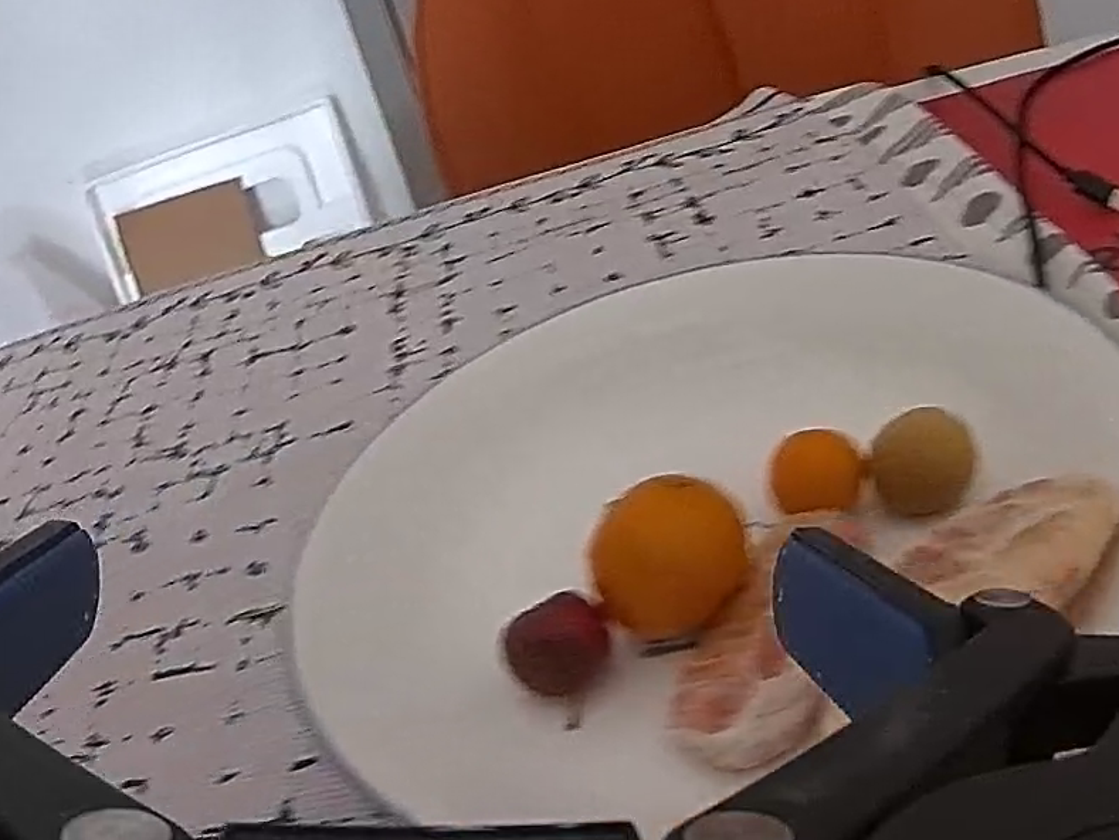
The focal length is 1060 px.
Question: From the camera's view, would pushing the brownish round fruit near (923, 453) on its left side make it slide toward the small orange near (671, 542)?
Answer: no

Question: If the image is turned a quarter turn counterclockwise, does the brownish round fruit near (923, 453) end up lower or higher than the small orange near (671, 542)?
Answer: higher

